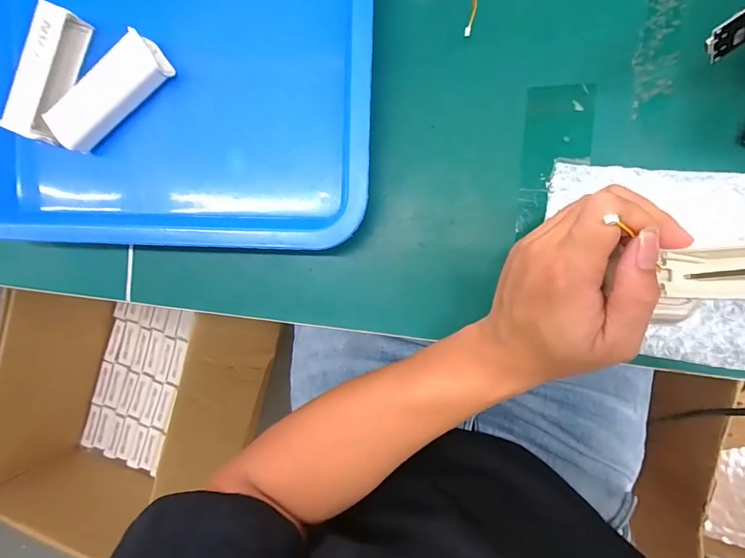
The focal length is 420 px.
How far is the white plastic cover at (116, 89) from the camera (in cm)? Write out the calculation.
Endpoints: (54, 137), (157, 45)
Actual span ≈ 10.7 cm
Apparent span = √((157 - 54)² + (137 - 45)²) = 138 px
Distance from the camera = focal length × actual span / apparent span = 420 × 10.7 / 138 = 32.6 cm
